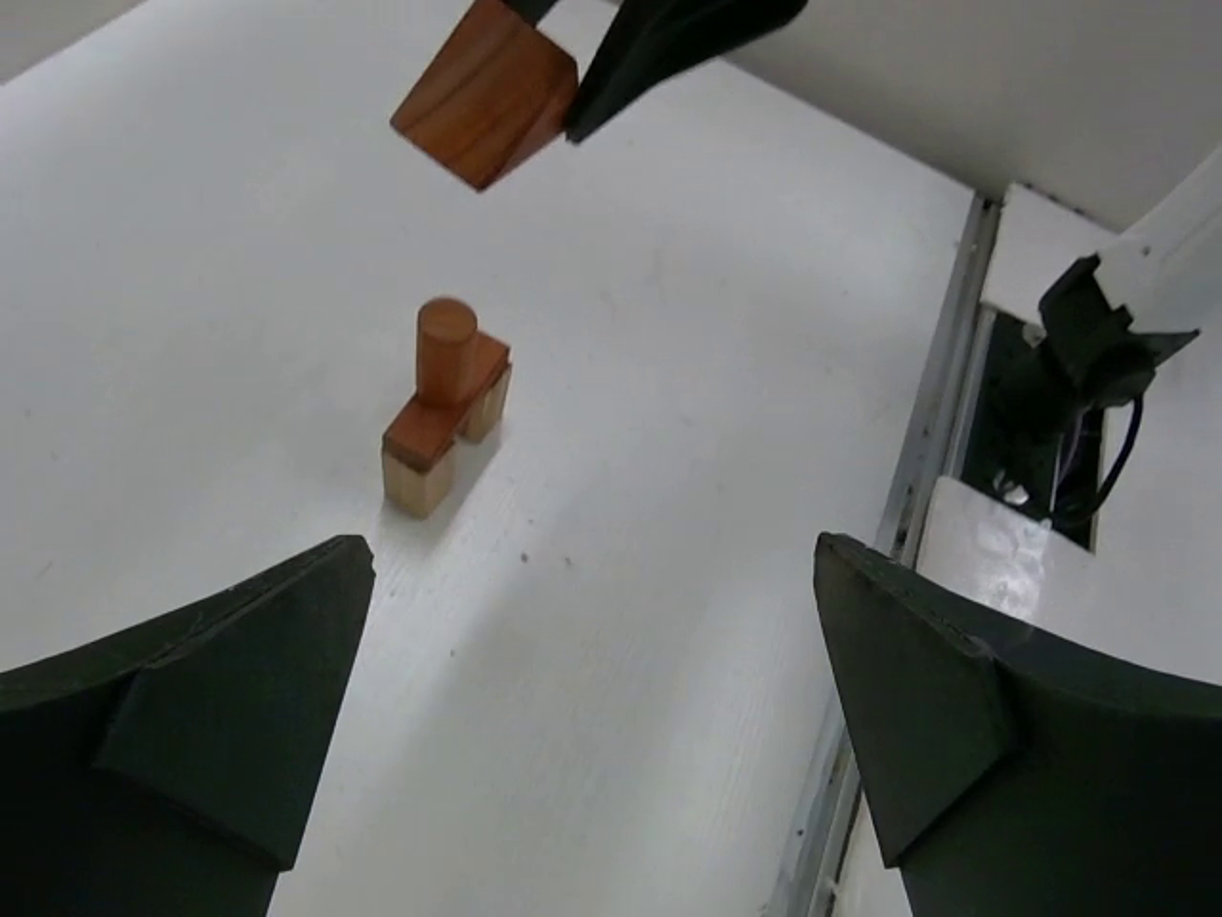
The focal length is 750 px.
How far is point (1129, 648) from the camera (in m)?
0.53
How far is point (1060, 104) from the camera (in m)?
0.69
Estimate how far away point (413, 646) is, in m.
0.42
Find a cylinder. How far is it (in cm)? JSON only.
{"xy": [447, 323], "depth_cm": 36.1}
